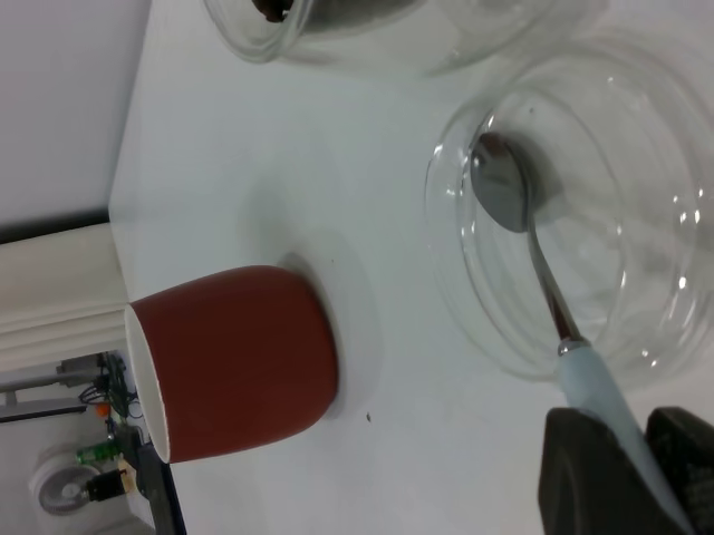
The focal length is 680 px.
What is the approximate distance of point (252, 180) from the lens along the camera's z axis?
0.41 meters

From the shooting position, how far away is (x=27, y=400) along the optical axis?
6.337ft

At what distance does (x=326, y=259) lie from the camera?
334mm

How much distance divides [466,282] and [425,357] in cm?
4.8

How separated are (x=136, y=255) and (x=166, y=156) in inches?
10.25

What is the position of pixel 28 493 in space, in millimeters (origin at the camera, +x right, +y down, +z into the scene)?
(-1277, 872, 2718)

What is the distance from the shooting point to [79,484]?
2.66 metres

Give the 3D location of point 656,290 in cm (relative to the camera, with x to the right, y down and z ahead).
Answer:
(7.5, 0.4, 16.7)

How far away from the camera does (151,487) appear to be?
4.956ft

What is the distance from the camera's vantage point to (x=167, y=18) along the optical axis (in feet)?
1.61

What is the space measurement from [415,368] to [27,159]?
0.62 metres

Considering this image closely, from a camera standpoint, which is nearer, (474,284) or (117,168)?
(474,284)

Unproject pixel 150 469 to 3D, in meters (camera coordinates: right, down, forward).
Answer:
(-0.432, 0.423, 1.475)

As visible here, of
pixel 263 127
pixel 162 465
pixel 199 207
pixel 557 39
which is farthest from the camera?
pixel 162 465

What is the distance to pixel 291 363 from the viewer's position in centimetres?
33.1

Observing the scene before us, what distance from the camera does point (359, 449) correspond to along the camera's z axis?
0.34 metres

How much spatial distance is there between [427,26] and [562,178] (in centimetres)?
7.7

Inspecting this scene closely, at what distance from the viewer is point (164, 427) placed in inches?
13.58

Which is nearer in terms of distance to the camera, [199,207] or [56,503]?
[199,207]

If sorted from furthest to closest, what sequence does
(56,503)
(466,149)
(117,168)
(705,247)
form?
(56,503) > (117,168) > (466,149) > (705,247)

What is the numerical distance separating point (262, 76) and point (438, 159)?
0.16 metres

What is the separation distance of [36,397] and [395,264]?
6.351 feet

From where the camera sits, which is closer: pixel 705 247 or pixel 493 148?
pixel 705 247
